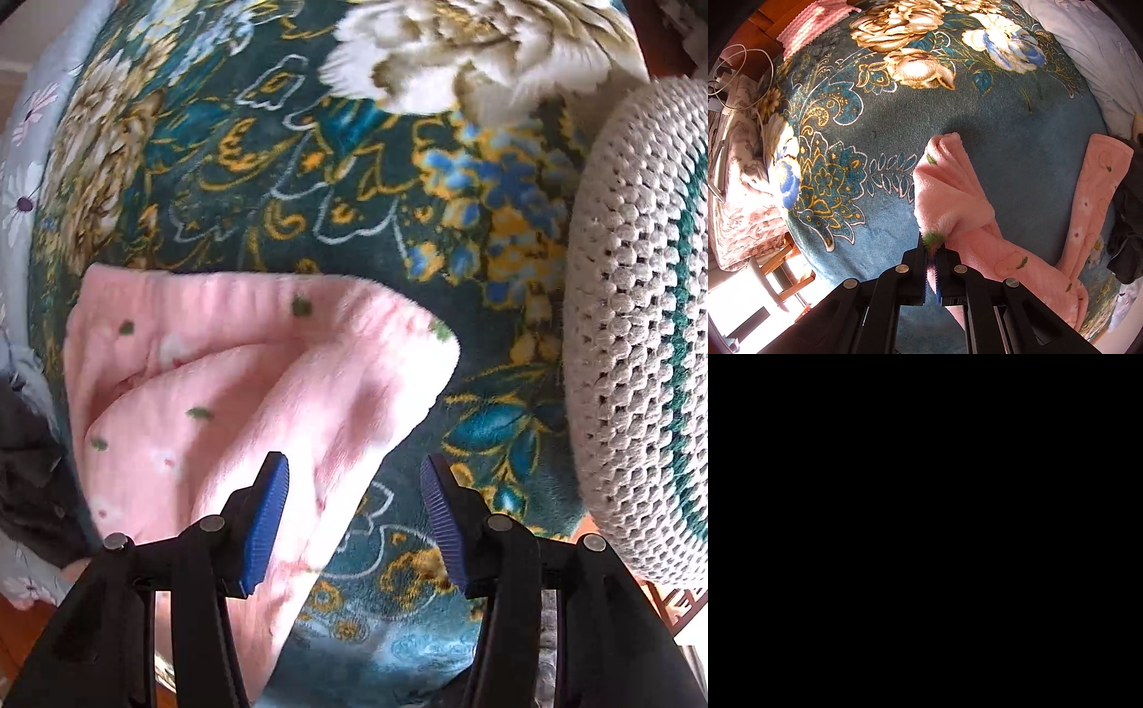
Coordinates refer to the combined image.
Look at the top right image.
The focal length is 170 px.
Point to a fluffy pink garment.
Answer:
(953,188)

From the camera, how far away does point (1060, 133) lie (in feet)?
0.666

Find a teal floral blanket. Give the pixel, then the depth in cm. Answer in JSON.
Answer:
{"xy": [877, 123], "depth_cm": 20.4}

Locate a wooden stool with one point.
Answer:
[797,289]

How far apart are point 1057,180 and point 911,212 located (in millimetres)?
226

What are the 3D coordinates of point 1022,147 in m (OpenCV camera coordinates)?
(0.129, -0.054, 0.195)

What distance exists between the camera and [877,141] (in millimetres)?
203

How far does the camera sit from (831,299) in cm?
4.9

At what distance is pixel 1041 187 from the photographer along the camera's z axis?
0.198 meters

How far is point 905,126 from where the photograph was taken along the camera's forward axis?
0.671 ft

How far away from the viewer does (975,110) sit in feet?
0.646

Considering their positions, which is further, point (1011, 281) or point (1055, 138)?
point (1055, 138)

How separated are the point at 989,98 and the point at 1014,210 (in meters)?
0.155

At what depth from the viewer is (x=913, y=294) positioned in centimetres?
6.2

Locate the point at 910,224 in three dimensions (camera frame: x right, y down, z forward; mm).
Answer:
(-20, 46, 203)

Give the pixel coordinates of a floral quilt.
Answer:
[741,191]

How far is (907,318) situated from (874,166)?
8.59 inches

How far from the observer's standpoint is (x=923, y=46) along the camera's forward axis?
0.670 ft

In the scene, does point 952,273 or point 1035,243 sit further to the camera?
point 1035,243

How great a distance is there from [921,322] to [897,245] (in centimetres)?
12.9
